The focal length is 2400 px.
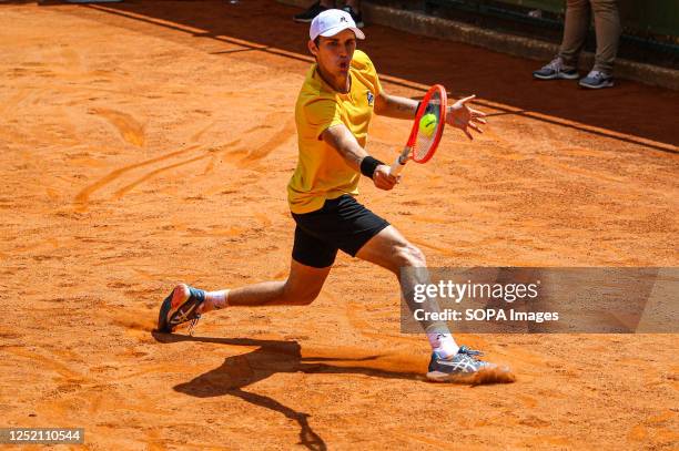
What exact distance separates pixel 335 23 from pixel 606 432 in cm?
270

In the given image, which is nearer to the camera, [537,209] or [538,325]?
[538,325]

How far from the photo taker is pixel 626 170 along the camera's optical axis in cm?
2237

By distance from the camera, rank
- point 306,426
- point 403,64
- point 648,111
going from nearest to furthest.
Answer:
1. point 306,426
2. point 648,111
3. point 403,64

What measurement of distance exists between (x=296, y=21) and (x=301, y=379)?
23.3 meters

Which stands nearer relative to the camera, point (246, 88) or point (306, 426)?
point (306, 426)

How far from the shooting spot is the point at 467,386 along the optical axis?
1317 centimetres

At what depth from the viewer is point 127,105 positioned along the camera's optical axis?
26359mm

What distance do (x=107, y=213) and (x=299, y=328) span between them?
5055 mm

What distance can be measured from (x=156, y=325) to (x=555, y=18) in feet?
57.4

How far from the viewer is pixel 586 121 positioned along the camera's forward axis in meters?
25.5

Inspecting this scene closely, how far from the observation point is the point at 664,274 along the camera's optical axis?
16.9 metres

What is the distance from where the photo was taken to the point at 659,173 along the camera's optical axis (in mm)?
22203

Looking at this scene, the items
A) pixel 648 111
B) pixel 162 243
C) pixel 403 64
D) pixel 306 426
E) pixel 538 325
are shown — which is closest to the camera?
pixel 306 426

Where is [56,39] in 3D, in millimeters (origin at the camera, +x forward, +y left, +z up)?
(33531, 3963, 2606)

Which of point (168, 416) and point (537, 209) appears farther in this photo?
point (537, 209)

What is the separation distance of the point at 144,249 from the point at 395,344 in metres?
3.92

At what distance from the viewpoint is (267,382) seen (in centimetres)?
1341

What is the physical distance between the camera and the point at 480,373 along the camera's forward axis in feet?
43.1

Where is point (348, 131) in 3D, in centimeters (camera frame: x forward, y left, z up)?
(1293, -5, 51)

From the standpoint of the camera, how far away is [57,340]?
47.6ft

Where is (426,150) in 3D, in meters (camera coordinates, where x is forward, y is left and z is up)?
(12.63, -0.46, 0.40)

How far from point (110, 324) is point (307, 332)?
1.26 m
